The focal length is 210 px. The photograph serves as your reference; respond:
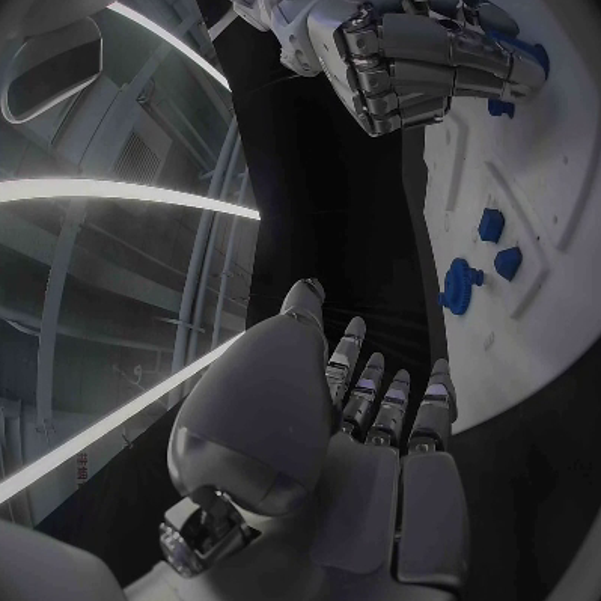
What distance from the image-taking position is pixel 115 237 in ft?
5.065

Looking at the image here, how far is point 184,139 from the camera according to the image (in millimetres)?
2079

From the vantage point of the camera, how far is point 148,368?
197.1cm

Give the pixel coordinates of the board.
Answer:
(576, 244)

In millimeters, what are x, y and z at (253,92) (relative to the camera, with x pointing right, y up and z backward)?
(-312, 1178, -1133)

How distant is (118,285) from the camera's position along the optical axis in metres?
1.491

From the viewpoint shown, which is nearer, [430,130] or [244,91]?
[430,130]

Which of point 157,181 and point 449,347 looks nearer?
point 449,347

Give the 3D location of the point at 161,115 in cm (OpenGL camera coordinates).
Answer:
(-167.0, 184.8, -174.9)

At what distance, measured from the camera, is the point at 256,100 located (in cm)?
116.4

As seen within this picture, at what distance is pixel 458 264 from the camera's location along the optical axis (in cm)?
21.1

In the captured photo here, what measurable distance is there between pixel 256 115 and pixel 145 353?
228.5 centimetres

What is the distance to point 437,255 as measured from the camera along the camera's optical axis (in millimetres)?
317

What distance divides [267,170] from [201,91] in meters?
1.984

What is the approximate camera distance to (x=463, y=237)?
0.212m

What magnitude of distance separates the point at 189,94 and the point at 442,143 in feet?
10.612

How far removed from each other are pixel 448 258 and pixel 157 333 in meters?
2.627

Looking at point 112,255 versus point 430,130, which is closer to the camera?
point 430,130
